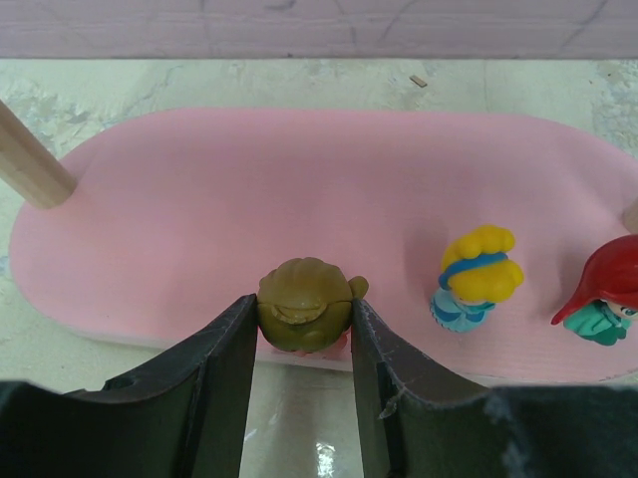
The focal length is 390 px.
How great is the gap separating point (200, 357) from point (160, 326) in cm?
12.4

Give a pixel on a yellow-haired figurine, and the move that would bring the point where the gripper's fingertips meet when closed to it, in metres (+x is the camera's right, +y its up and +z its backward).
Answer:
(477, 277), offset (0.065, 0.011, 0.002)

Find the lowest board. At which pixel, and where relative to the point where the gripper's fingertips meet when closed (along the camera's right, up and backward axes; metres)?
[250,198], offset (-0.038, 0.051, -0.091)

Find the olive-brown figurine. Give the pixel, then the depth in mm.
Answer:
(304,316), 125 mm

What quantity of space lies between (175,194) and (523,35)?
34.3 centimetres

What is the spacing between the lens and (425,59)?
35.3 centimetres

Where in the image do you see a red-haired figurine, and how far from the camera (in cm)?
(603,300), 15.7 cm

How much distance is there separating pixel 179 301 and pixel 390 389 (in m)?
0.161

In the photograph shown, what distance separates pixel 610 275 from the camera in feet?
0.487

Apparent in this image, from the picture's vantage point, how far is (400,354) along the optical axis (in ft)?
0.296

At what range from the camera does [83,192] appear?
254 millimetres

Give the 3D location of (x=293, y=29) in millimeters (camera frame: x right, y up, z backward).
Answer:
(-31, 207, -375)

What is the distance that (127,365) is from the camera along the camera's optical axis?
0.705 ft

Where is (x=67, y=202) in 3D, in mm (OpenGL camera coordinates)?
(-168, 26, -251)

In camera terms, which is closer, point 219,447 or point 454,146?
point 219,447

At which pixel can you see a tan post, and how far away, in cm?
[31, 165], 22.5 cm

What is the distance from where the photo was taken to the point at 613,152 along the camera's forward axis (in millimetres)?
234

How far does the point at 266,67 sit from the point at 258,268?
239 mm

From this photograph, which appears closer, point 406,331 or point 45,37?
point 406,331

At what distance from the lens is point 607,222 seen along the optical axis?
0.207 meters

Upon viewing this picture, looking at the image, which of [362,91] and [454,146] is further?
[362,91]

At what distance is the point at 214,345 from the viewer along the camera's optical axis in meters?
0.096
